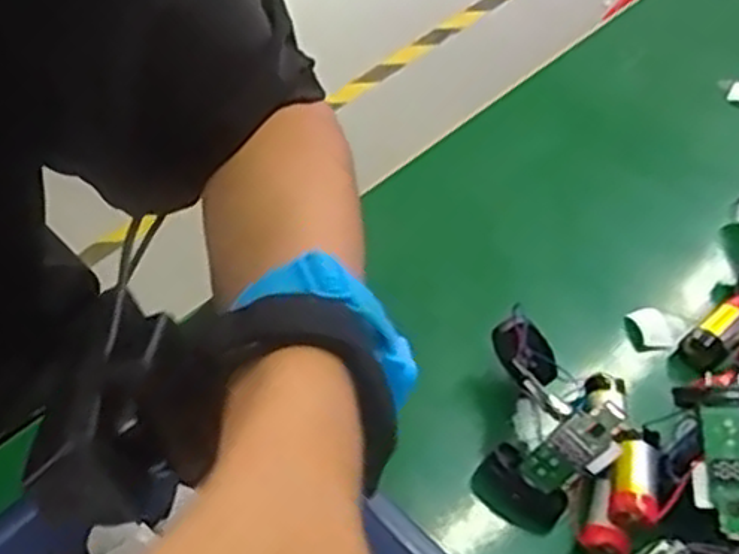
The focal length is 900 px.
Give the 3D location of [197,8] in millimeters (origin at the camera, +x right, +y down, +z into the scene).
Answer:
(-60, -92, 300)

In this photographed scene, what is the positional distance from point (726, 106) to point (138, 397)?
405 millimetres

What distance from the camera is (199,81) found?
325 millimetres

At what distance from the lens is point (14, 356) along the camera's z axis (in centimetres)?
41.8

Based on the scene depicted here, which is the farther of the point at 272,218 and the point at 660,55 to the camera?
the point at 660,55

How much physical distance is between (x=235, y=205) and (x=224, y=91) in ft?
0.143

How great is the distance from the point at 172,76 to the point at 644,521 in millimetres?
228

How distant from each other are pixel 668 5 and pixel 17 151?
42.2cm

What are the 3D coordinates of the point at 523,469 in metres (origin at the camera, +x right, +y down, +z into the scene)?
(0.052, 0.071, 0.355)

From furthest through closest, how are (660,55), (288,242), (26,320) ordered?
1. (660,55)
2. (26,320)
3. (288,242)

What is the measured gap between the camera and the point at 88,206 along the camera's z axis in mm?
452

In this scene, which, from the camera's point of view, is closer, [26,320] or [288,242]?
[288,242]

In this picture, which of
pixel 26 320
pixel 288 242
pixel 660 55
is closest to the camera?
pixel 288 242

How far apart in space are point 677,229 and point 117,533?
0.304 meters

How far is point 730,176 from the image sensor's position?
1.624ft

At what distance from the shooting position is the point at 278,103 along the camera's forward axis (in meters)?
0.355

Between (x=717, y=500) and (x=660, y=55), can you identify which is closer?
(x=717, y=500)

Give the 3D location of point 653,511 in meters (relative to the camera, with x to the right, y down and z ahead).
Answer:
(0.093, 0.081, 0.343)

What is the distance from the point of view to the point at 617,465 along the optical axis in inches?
13.83

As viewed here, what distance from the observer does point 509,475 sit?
1.179ft

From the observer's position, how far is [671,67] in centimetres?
53.9

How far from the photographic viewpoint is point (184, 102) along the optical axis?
32.8cm

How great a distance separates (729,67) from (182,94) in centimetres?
34.4
